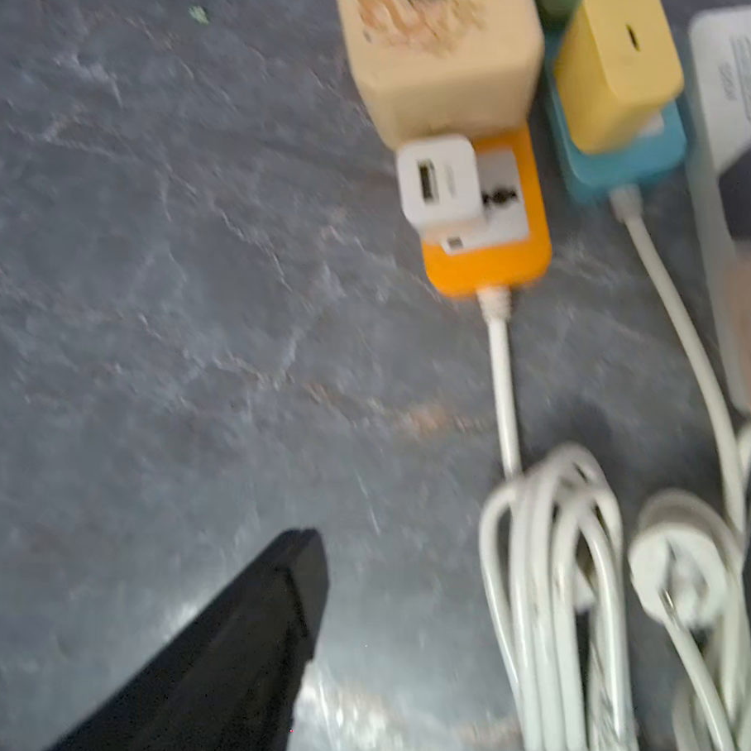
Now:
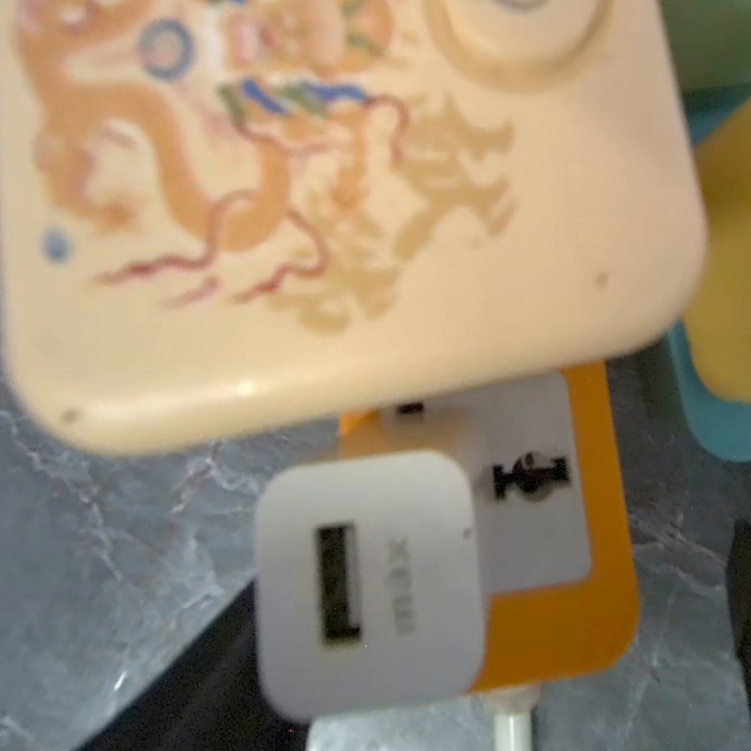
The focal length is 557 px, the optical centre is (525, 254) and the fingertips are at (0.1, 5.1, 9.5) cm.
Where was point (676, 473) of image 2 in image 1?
[576, 221]
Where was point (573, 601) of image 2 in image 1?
[520, 248]
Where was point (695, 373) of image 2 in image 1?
[573, 144]
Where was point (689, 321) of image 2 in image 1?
[568, 120]
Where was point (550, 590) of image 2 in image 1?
[510, 243]
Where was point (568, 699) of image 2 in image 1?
[527, 333]
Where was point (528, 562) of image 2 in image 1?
[500, 232]
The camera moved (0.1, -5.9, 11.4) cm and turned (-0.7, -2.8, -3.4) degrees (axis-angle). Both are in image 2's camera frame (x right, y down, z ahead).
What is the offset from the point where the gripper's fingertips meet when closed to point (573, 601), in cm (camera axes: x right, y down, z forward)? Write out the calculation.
In image 1: (520, 248)
Lens distortion: small
Corrected for the turn = (520, 248) rotated by (0.7, 2.8, 3.4) degrees = (548, 242)
Disparity in y = 242 - 601 = -359 px
Pixels from centre = 242 - 254 = -12 px
Depth = (focal length * move down - pixels from centre * move ahead) / disparity = (557 * (-5.9) - (-12) * 11.4) / (-359) = (-3286.3 - (-136.8)) / (-359) = -3149.5 / (-359) = 8.8 cm
Right of the camera: about 0.8 cm
Down from the camera: about 5.1 cm
From the fingertips = (right, down, depth) - fingertips = (0.8, 5.1, 8.8) - (0.1, 5.1, 9.5) = (0.7, 0.0, -0.7) cm
Between the fingers? yes
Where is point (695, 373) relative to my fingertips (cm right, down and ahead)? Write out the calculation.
In image 1: (573, 144)
Lens distortion: small, but non-square pixels can throw off triangulation
Depth: about 9.9 cm
Right of the camera = (x - centre x) * depth / focal length = (695 - 525) * 9.9 / 557 = 3.0 cm
Down from the camera = (y - centre y) * depth / focal length = (373 - 254) * 9.9 / 557 = 2.1 cm
From the fingertips = (right, down, depth) - fingertips = (3.0, 2.1, 9.9) - (0.1, 5.1, 9.5) = (2.9, -3.0, 0.4) cm
Between the fingers? no
